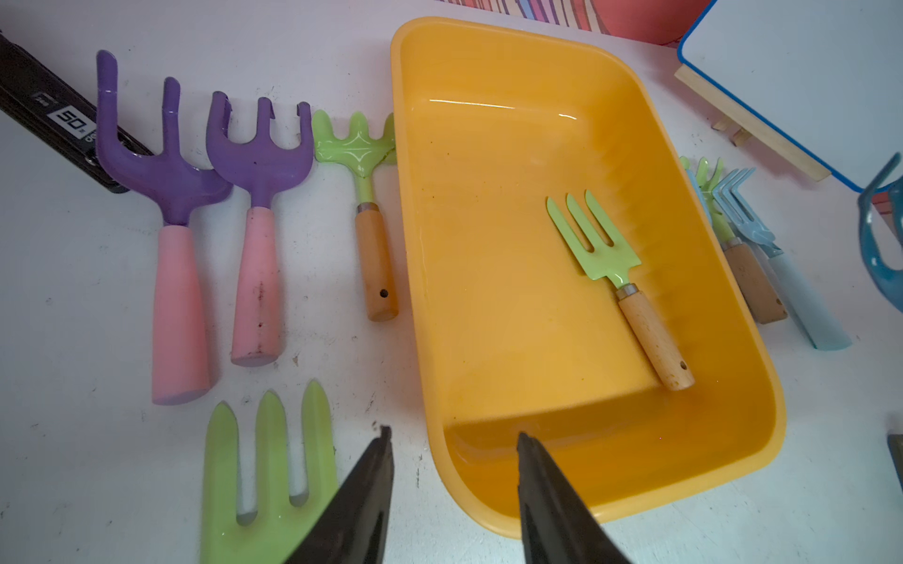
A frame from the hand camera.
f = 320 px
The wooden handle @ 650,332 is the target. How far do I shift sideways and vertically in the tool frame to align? 16.8cm to the right and 7.2cm down
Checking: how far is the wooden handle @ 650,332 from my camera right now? 26.8cm
